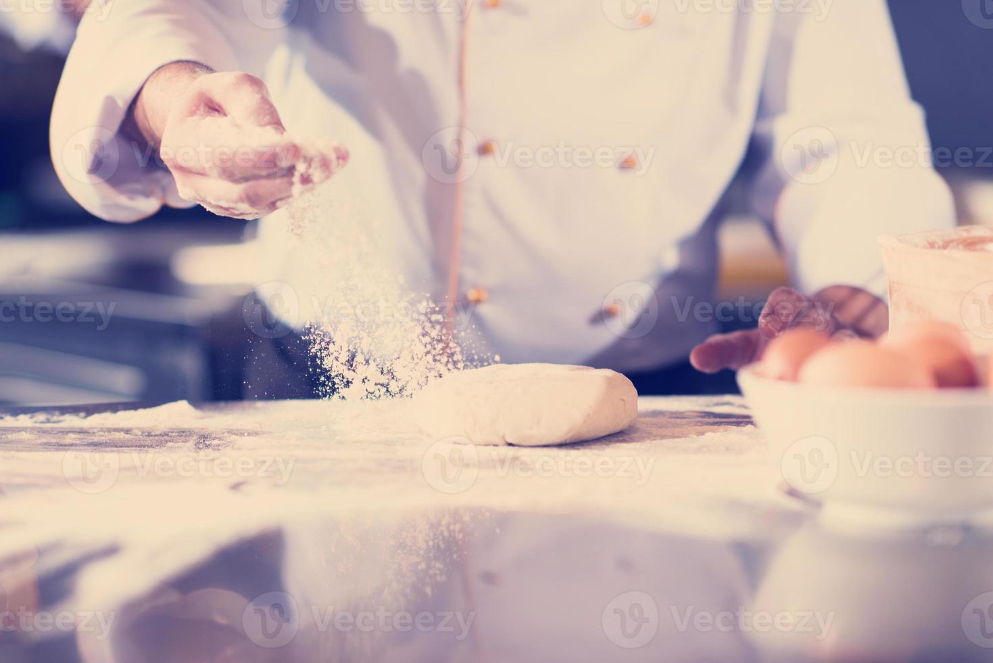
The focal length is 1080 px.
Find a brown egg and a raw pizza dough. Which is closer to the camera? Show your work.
Brown egg: at (865, 368), depth ≈ 50.7 cm
Raw pizza dough: at (526, 404), depth ≈ 68.9 cm
Compare the depths: 50.7 < 68.9
Closer: brown egg
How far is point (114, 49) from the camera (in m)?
0.882
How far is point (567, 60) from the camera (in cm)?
100.2
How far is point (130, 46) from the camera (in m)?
0.877
